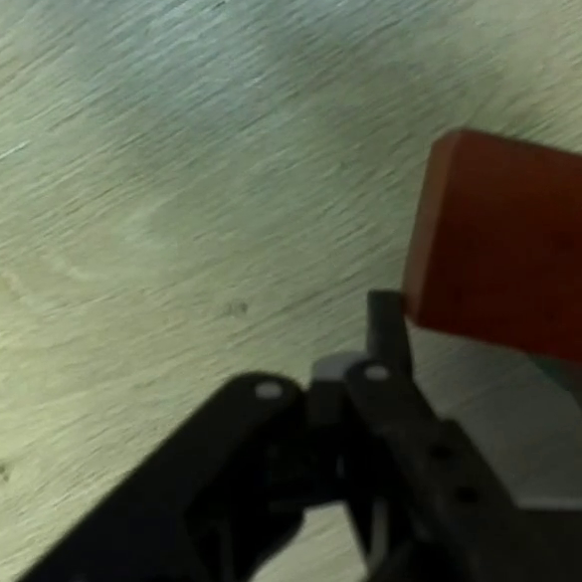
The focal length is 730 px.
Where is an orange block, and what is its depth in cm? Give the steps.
Position in the image: (531, 215)
Edge pixels: (502, 344), (547, 147)
Apparent size = √((547 − 502)² + (344 − 147)²) = 202 px
Real size ≈ 4.2 cm
Depth = focal length × real size / apparent size = 730 × 4.2 / 202 = 15.2 cm
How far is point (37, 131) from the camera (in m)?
0.280
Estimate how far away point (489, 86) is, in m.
0.276
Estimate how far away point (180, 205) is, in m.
0.286
